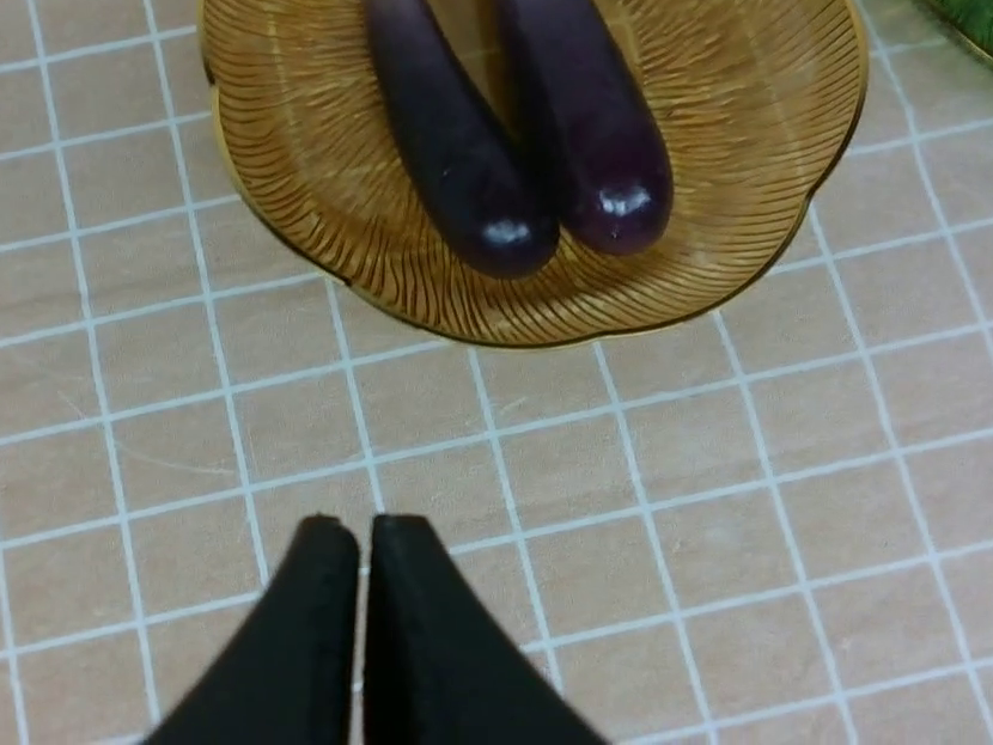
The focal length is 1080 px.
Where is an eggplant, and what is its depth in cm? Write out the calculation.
Position in the image: (598, 154)
Endpoints: (514, 99), (617, 48)
Size in the image = √((617 - 514)² + (99 - 48)²) = 115 px
True size ≈ 4.1 cm
Distance from the camera = focal length × true size / size in the image = 1080 × 4.1 / 115 = 38.5 cm
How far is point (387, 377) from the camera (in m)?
0.414
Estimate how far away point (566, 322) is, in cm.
39.3
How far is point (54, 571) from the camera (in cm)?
40.2
